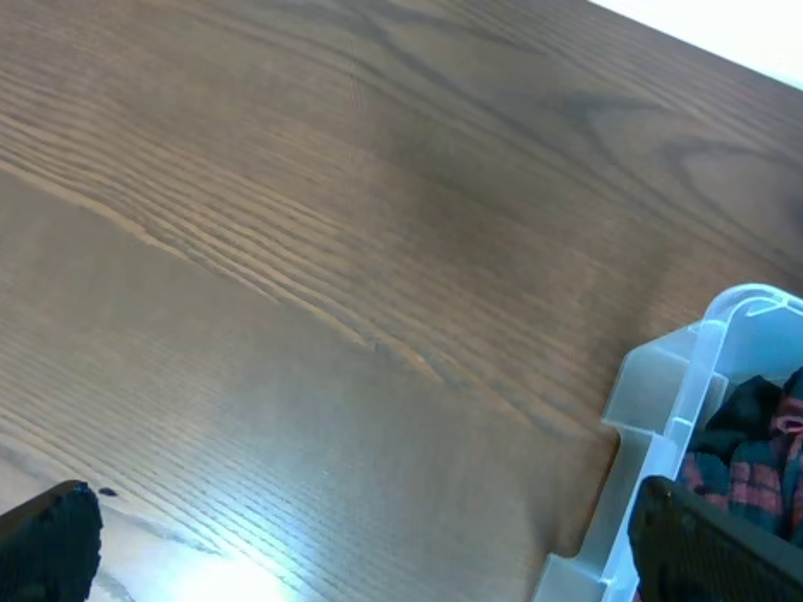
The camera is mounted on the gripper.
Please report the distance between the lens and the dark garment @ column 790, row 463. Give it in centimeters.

33.0

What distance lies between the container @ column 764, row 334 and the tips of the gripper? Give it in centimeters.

34.0

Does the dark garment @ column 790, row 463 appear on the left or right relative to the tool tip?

right

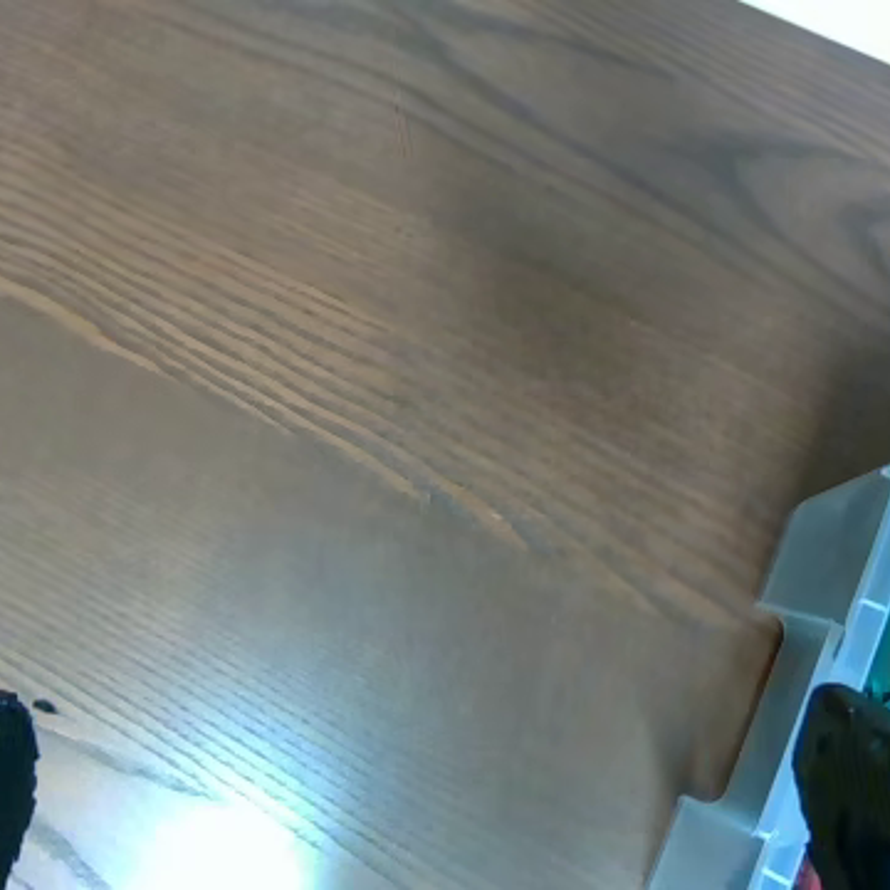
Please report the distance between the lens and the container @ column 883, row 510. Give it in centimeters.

30.1

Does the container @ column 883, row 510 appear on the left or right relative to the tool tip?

right

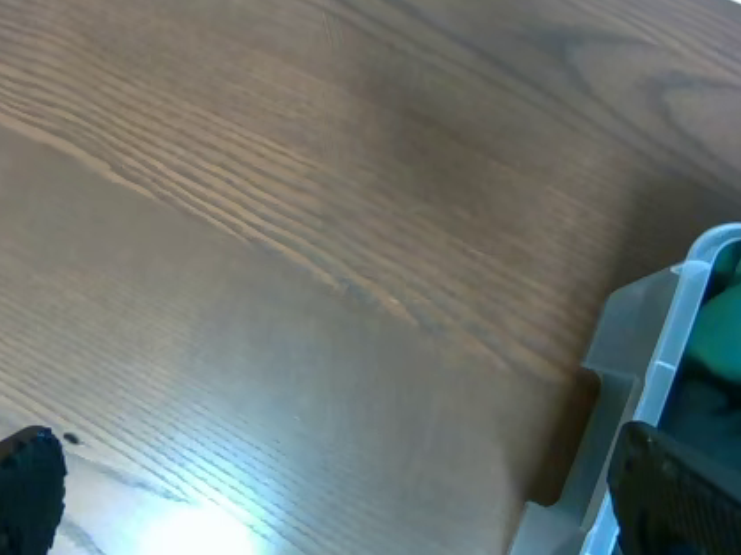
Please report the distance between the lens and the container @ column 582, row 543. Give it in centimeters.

28.3

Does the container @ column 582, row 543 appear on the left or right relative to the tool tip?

right

